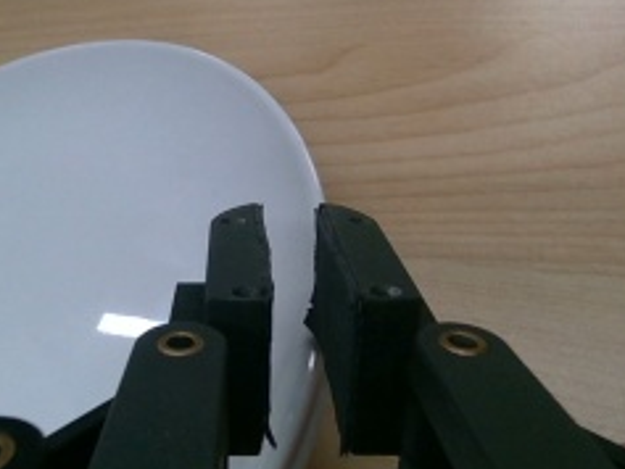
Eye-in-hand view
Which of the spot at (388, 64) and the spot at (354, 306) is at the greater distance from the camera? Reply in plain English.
The spot at (388, 64) sits farther back.
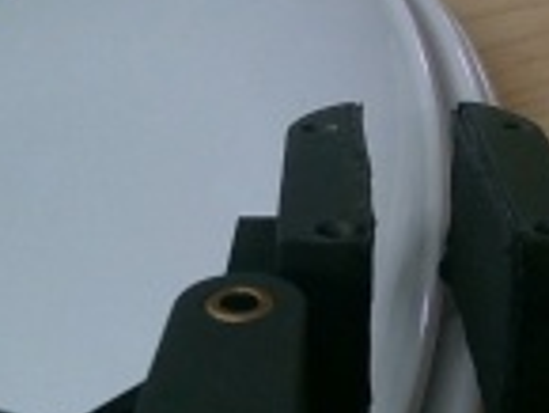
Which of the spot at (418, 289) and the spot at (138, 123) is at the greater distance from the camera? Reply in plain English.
The spot at (138, 123) sits farther back.
